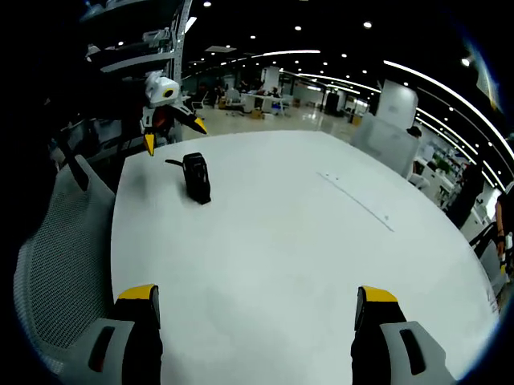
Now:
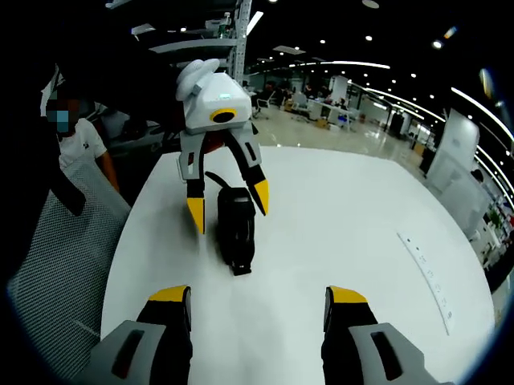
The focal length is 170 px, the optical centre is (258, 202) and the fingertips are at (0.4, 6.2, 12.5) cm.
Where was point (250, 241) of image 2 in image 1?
[207, 182]
